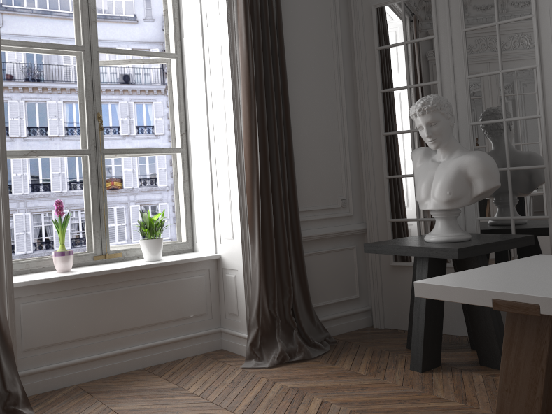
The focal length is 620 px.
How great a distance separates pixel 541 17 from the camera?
3.94m

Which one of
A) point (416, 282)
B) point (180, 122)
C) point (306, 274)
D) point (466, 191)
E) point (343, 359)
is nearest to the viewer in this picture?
point (416, 282)

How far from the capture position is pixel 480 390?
11.0 ft

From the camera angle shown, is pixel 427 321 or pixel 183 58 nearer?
pixel 427 321

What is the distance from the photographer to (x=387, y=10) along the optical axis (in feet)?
15.2

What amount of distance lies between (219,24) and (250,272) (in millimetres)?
1766

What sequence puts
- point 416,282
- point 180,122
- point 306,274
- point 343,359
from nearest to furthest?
point 416,282 < point 343,359 < point 306,274 < point 180,122

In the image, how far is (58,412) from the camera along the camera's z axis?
3501mm

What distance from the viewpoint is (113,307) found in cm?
414

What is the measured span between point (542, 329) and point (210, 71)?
122 inches

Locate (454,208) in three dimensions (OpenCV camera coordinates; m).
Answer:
(1.08, 0.01, 3.71)

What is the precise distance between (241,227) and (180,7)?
1833mm

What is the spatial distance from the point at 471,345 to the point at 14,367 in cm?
277

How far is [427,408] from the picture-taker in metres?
3.15

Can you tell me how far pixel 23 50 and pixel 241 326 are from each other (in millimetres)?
2435

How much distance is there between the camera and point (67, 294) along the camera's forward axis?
3972 millimetres

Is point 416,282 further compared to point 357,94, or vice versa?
point 357,94

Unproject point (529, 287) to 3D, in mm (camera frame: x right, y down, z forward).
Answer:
(883, 281, 2160)

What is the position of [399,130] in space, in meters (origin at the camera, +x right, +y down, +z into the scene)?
(0.94, -0.58, 4.65)

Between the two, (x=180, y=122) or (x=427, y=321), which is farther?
(x=180, y=122)

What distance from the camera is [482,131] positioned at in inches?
168

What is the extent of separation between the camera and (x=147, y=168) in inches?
297

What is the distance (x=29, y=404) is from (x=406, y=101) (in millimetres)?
3172
